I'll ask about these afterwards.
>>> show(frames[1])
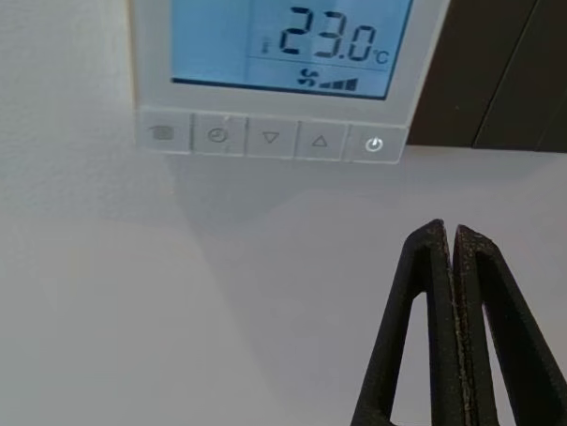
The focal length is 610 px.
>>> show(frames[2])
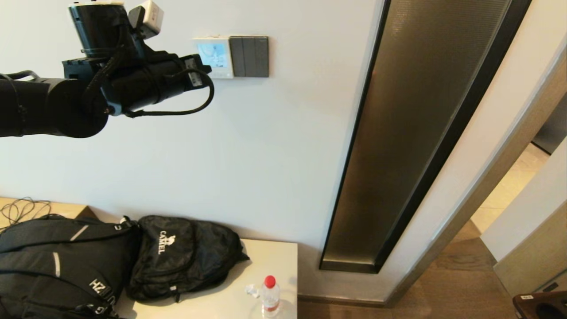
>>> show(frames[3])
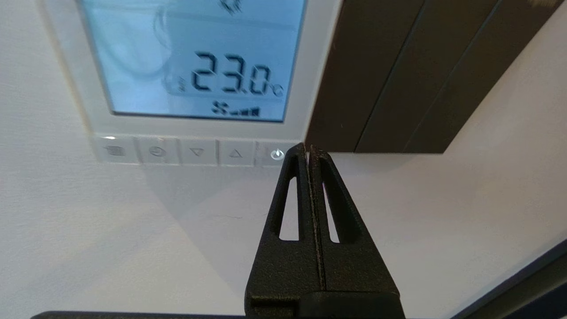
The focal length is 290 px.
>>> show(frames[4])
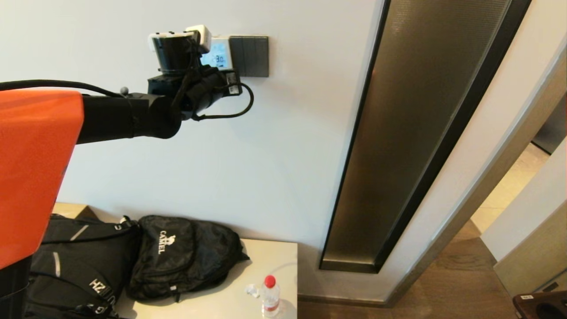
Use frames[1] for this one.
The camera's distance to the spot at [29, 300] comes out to 25.5 cm.
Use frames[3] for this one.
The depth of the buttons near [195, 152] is 11.8 cm.
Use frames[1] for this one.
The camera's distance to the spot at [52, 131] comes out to 20.6 cm.
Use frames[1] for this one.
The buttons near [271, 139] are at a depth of 19.5 cm.
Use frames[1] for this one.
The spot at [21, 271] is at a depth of 24.4 cm.
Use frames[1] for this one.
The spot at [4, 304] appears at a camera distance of 25.4 cm.
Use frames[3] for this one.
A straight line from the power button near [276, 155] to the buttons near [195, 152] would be 3.4 cm long.
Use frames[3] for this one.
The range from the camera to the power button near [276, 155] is 12.3 cm.
